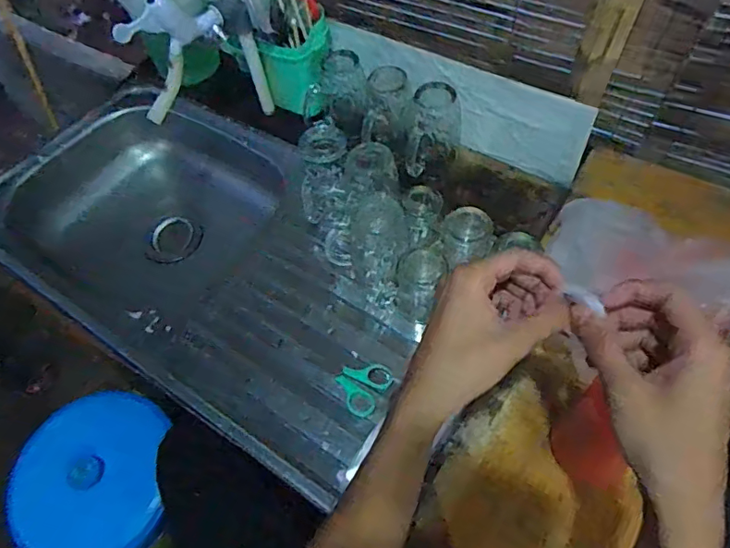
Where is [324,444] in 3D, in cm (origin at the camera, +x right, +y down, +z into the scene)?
(-4.7, 20.1, 60.5)

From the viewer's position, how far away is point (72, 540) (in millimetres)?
952

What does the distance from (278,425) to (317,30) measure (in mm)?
589

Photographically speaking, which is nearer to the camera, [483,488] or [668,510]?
[668,510]

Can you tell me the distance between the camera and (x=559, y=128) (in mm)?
714

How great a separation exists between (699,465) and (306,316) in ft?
1.64

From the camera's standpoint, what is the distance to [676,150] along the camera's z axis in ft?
2.47

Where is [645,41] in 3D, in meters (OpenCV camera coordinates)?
(0.364, -0.302, 0.669)

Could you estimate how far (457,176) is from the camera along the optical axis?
788 mm

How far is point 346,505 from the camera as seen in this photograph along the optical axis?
14.01 inches

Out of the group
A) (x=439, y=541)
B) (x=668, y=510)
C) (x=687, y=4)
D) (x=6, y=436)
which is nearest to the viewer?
(x=668, y=510)

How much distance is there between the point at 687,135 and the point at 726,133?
47mm

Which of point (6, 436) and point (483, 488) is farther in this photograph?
point (6, 436)

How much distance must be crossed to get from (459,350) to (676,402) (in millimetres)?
123

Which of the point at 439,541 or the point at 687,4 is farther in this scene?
the point at 687,4

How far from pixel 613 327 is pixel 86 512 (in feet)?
3.36

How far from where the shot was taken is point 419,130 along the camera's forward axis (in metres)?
0.73

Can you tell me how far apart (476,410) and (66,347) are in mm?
1383

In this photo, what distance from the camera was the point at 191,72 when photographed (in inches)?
37.27

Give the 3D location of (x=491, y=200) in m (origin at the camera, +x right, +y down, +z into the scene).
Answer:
(0.190, -0.109, 0.772)

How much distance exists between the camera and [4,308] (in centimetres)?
133.8

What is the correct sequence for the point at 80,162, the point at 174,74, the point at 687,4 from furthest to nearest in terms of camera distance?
1. the point at 80,162
2. the point at 174,74
3. the point at 687,4

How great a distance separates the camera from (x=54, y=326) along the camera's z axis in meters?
1.48
